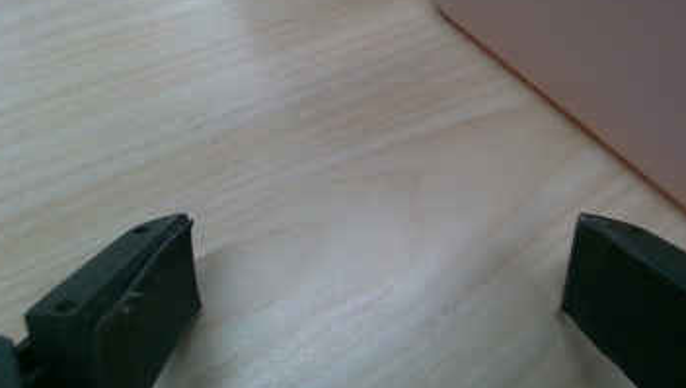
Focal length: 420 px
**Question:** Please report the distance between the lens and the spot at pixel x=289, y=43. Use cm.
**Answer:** 14.3cm

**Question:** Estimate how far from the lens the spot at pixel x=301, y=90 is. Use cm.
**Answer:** 13.3cm

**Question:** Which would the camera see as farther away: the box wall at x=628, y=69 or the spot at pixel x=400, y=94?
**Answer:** The spot at pixel x=400, y=94

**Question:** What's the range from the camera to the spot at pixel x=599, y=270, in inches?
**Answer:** 3.1in

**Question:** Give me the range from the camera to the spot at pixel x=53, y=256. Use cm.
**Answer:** 10.2cm

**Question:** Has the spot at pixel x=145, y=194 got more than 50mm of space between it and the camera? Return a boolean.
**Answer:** True

